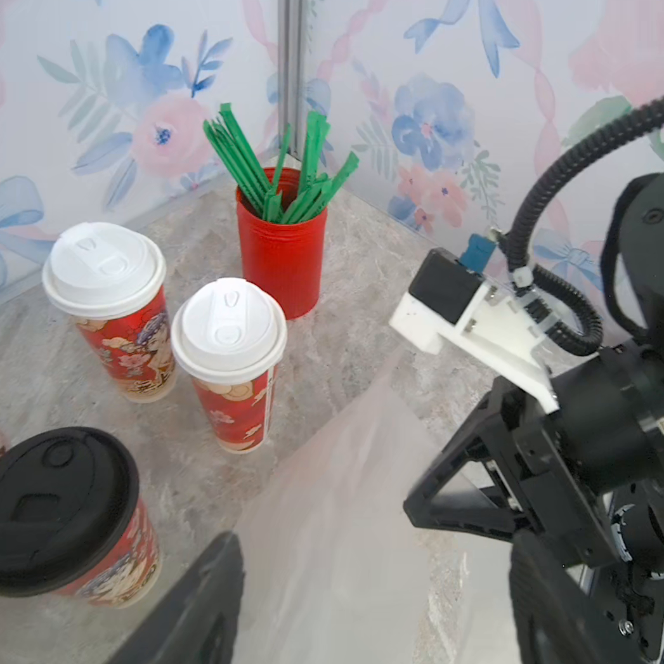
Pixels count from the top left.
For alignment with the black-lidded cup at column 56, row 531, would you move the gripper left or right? left
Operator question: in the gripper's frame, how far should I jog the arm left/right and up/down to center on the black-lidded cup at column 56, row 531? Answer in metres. left by 0.178 and down by 0.119
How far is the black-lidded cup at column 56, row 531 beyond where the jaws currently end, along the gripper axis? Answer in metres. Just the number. 0.093
